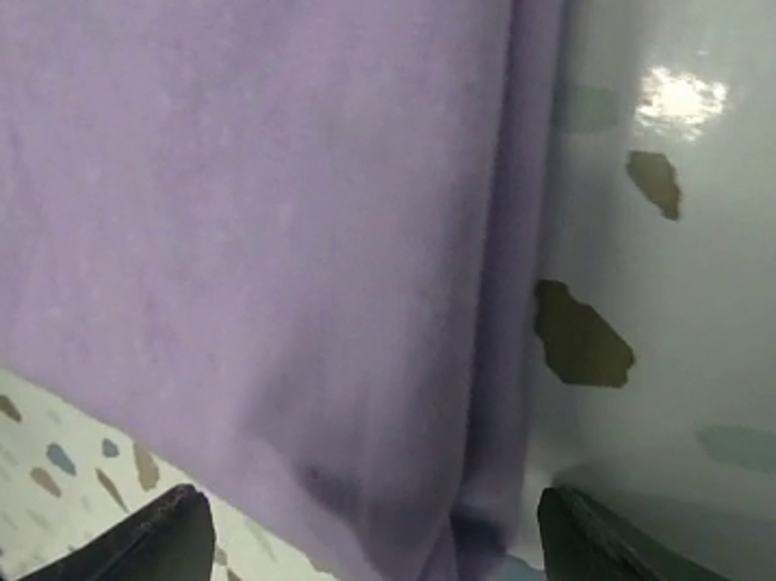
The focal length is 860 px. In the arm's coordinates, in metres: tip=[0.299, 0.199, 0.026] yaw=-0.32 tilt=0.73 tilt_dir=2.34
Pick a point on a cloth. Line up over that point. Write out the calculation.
Cloth: at (185, 133)
Where the gripper would land: (386, 491)
Gap right in the picture ≈ -0.050 m
Gap up in the picture ≈ 0.053 m
Picture right, in the arm's axes = (cos(yaw), sin(yaw)) = (cos(-0.32), sin(-0.32)) = (0.949, -0.315)
Picture up, in the arm's axes = (-sin(yaw), cos(yaw)) = (0.315, 0.949)
Move = gap right × picture right + gap up × picture up = -0.050 × (0.949, -0.315) + 0.053 × (0.315, 0.949) = (-0.031, 0.066) m
Target = tip + move = (0.299, 0.199) + (-0.031, 0.066) = (0.268, 0.265) m
Length of the move = √((-0.031)² + 0.066²) = 0.073 m
Lined up to begin with (within 0.02 m)? 0.073 ≥ 0.02, so no
